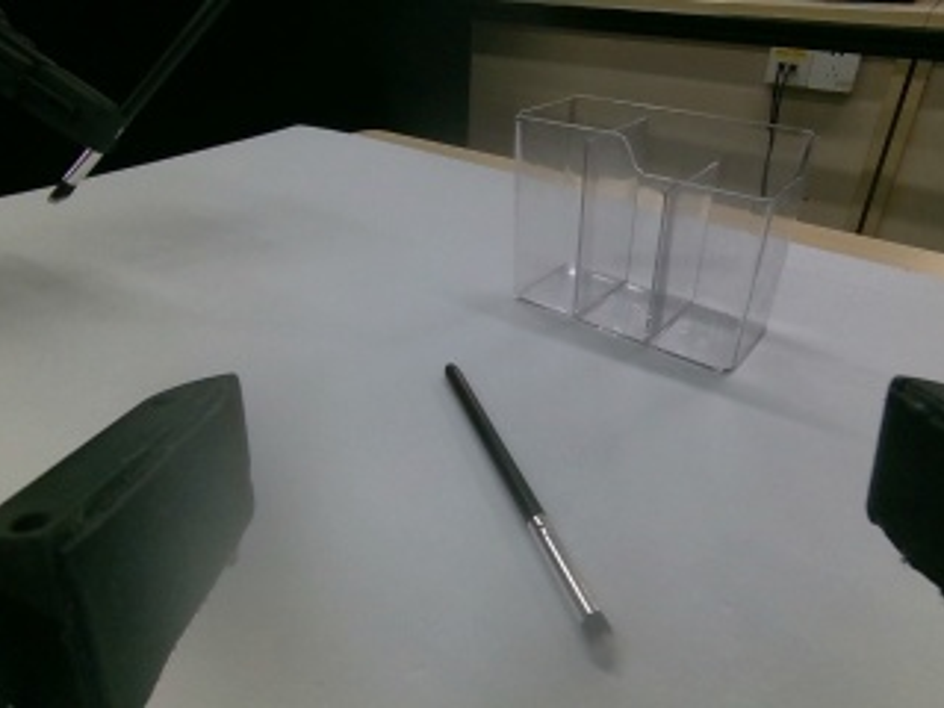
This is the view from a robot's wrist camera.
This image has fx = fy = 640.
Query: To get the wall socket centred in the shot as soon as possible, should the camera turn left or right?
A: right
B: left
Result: A
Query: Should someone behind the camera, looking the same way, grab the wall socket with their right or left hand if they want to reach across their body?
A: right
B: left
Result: B
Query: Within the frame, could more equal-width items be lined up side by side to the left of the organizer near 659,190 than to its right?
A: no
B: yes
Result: B
